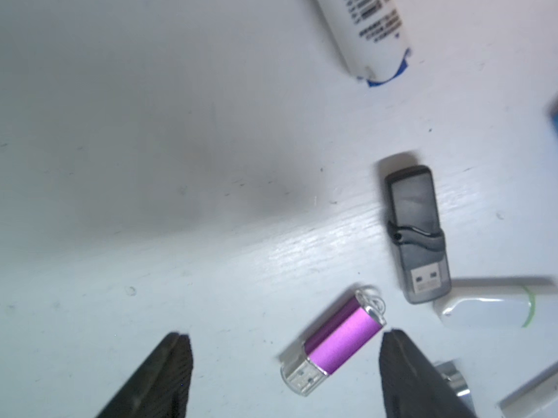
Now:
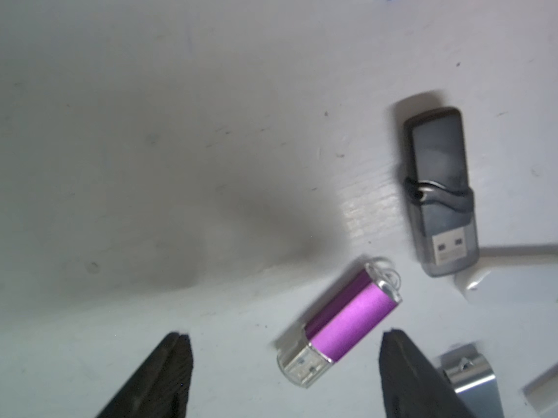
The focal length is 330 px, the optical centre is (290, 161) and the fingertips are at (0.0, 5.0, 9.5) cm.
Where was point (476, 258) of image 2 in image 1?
[449, 288]
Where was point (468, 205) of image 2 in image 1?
[440, 245]
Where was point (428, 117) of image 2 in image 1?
[404, 174]
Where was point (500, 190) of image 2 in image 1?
[470, 230]
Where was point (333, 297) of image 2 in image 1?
[328, 318]
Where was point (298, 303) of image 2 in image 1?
[298, 323]
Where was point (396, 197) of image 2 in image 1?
[381, 235]
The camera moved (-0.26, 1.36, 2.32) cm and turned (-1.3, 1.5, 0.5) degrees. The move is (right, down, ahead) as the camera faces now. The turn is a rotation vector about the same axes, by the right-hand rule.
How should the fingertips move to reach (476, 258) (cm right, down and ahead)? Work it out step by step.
Same point in image 1: (449, 288)
Lens distortion: small
With the camera's turn undone = (449, 288) rotated by (1.3, -1.5, -0.5) degrees = (438, 277)
Shift in x = 438 - 476 = -38 px
Pixels from centre = 438 - 290 = 148 px
Depth = (focal length * move right - pixels from centre * move ahead) / shift = (330 * (-0.26) - 148 * 2.32) / (-38) = (-85.8 - 343.36) / (-38) = -429.16 / (-38) = 11.3 cm
Right of the camera ≈ 6.4 cm
Down from the camera ≈ 3.1 cm
From the fingertips = (right, down, depth) - fingertips = (6.4, 3.1, 11.3) - (0.0, 5.0, 9.5) = (6.4, -1.9, 1.8) cm
Between the fingers? no
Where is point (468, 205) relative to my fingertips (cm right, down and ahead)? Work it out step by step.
Same point in image 1: (440, 245)
Lens distortion: small
With the camera's turn undone = (440, 245) rotated by (1.3, -1.5, -0.5) degrees = (430, 235)
Shift in x = 430 - 468 = -38 px
Pixels from centre = 430 - 290 = 140 px
Depth = (focal length * move right - pixels from centre * move ahead) / shift = (330 * (-0.26) - 140 * 2.32) / (-38) = (-85.8 - 324.8) / (-38) = -410.6 / (-38) = 10.8 cm
Right of the camera = (x - centre x) * depth / focal length = (468 - 290) * 10.8 / 330 = 5.8 cm
Down from the camera = (y - centre y) * depth / focal length = (205 - 161) * 10.8 / 330 = 1.4 cm
From the fingertips = (right, down, depth) - fingertips = (5.8, 1.4, 10.8) - (0.0, 5.0, 9.5) = (5.8, -3.6, 1.3) cm
Between the fingers? no
